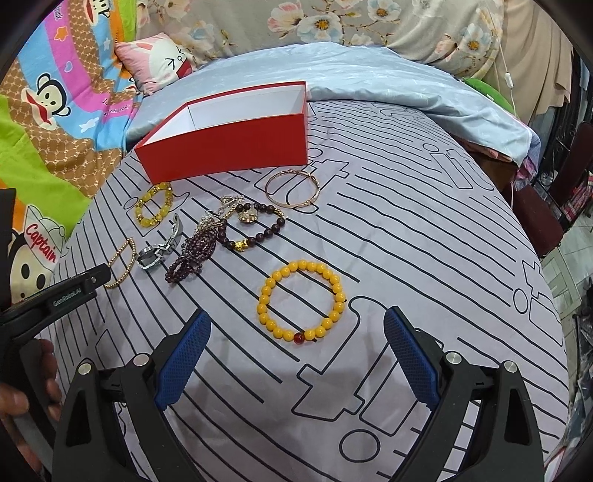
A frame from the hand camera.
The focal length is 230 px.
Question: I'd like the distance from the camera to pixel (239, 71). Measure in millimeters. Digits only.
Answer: 583

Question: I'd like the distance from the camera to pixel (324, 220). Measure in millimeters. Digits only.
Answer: 207

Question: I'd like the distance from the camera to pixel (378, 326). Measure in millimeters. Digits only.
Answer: 147

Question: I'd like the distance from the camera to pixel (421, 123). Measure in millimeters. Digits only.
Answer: 331

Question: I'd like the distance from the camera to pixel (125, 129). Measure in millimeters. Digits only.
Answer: 395

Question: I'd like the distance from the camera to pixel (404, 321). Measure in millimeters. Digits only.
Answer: 93

